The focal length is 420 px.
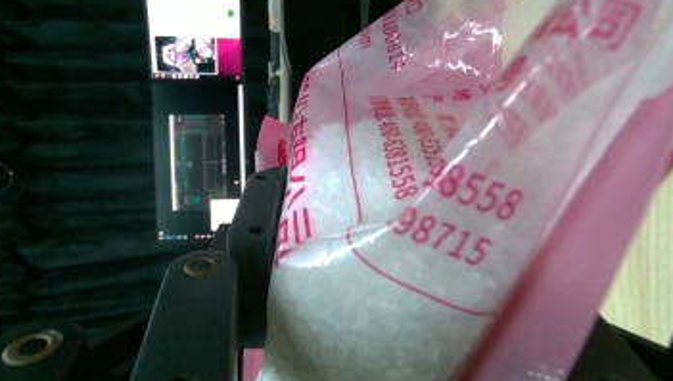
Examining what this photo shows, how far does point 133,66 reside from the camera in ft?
7.149

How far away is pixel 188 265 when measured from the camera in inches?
3.15

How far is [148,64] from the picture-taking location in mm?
2059

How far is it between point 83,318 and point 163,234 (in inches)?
30.85

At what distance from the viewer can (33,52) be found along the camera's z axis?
2124 millimetres

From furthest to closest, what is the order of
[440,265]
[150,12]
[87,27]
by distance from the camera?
1. [87,27]
2. [150,12]
3. [440,265]

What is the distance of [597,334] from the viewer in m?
0.067

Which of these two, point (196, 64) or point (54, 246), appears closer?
point (196, 64)

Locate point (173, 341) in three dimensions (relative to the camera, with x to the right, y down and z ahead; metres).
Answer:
(-0.024, 0.022, 0.059)

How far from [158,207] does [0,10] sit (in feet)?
4.408

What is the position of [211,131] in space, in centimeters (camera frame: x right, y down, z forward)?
(-60.9, -28.8, 200.8)

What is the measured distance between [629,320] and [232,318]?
11.25 inches

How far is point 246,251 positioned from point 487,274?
0.051 metres

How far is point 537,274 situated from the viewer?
0.062 meters

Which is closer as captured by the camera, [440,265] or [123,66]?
[440,265]

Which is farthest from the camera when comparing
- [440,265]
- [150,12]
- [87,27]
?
[87,27]

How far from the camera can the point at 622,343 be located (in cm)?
6.5

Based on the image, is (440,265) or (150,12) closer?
(440,265)

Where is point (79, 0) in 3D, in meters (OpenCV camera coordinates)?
(-1.350, -0.997, 2.134)

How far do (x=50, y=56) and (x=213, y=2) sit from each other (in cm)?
94.3

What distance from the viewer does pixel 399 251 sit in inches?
2.58

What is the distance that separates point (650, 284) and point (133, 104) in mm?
2382

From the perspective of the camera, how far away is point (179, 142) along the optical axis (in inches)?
78.63
